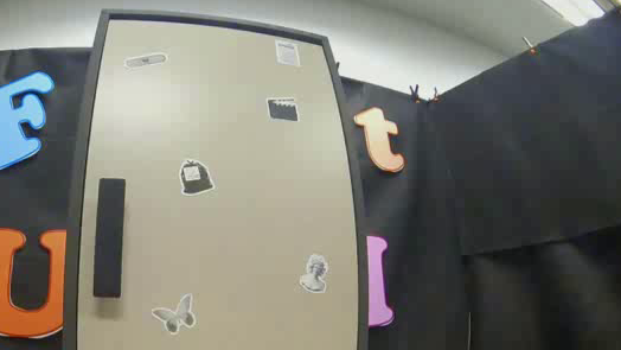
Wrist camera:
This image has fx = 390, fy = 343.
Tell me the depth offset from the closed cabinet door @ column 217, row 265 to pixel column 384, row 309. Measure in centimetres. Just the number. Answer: 57.6
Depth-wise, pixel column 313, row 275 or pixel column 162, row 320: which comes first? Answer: pixel column 162, row 320
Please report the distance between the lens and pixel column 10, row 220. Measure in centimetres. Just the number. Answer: 67.0
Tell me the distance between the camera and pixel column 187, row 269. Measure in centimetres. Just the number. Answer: 38.7
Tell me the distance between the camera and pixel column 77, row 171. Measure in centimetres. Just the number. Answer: 37.6
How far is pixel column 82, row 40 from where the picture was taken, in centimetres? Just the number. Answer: 134.8
